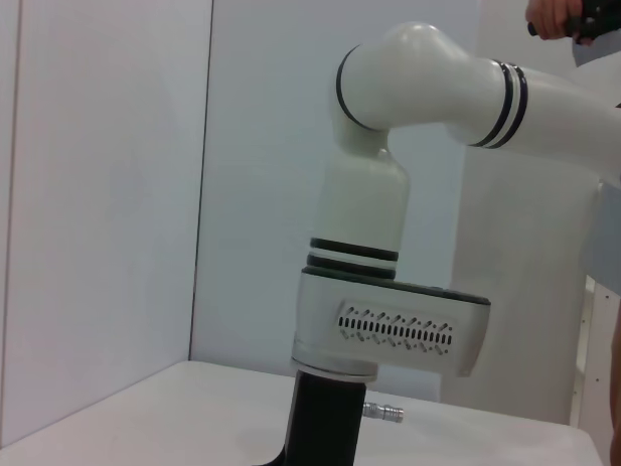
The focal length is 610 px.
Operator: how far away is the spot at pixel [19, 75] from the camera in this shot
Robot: ~0.554 m
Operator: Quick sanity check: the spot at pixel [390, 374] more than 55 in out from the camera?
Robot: No
